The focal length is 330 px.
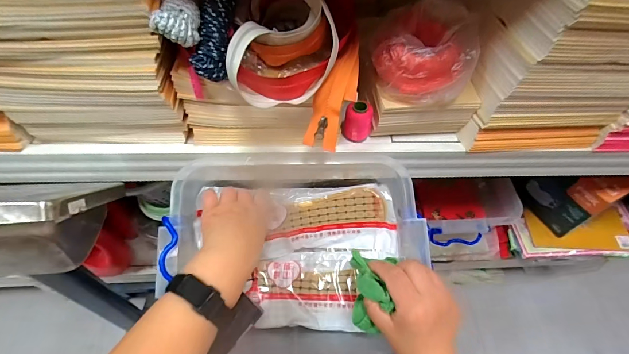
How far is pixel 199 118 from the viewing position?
0.400m

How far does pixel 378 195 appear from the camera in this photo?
459 mm

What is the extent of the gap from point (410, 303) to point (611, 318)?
98.6 centimetres

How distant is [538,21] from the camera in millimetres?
331

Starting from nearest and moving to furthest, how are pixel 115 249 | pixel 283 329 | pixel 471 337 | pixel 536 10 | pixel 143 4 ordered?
pixel 143 4
pixel 536 10
pixel 283 329
pixel 115 249
pixel 471 337

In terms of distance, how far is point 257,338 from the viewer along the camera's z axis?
0.463 m

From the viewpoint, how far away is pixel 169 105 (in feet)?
1.207

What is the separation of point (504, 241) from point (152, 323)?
2.428 ft

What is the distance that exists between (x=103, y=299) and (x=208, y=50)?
0.447 meters

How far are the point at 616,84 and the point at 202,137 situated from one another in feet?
1.607

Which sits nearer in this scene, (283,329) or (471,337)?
(283,329)

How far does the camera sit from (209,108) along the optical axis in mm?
388

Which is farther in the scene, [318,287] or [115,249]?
[115,249]

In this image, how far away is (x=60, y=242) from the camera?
329mm

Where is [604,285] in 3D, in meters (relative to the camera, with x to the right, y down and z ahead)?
(0.809, 0.303, 0.919)

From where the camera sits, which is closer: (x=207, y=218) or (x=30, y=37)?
(x=30, y=37)

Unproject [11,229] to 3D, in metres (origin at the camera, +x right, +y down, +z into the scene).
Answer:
(-0.274, 0.047, 0.297)

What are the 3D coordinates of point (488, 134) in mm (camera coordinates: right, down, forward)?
(227, -56, 429)

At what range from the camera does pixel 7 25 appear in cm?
29.0

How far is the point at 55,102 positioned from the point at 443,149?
1.614 feet

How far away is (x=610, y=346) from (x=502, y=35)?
3.444ft

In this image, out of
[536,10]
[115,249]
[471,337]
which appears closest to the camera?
[536,10]

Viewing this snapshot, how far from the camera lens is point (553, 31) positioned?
1.028ft
